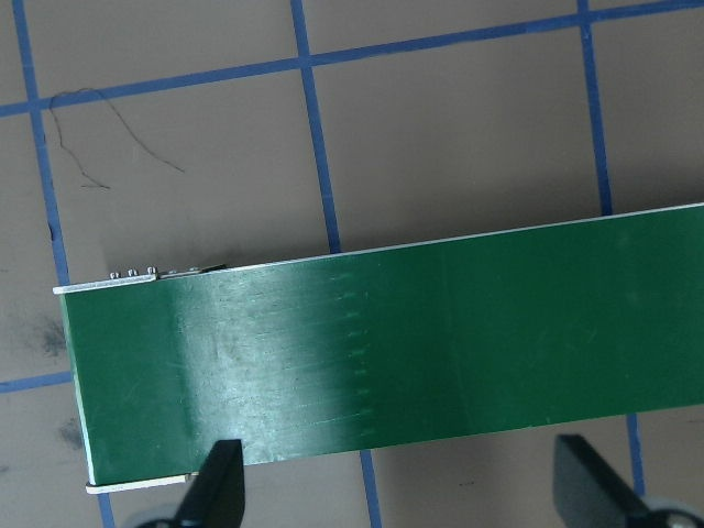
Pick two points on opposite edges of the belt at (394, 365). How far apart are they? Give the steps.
Physical span ~ 14.9 cm
Endpoints: (380, 250), (405, 443)
Span in pixels = sqrt((405 - 380)**2 + (443 - 250)**2) = 195 px
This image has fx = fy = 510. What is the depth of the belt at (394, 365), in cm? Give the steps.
Depth = focal length * physical span / span in pixels = 510 * 14.9 / 195 = 39.0 cm
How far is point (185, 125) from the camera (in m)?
0.447
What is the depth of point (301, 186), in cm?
44.9
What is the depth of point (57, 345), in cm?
45.6
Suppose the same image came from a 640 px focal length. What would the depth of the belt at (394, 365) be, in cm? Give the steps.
Depth = focal length * physical span / span in pixels = 640 * 14.9 / 195 = 48.9 cm
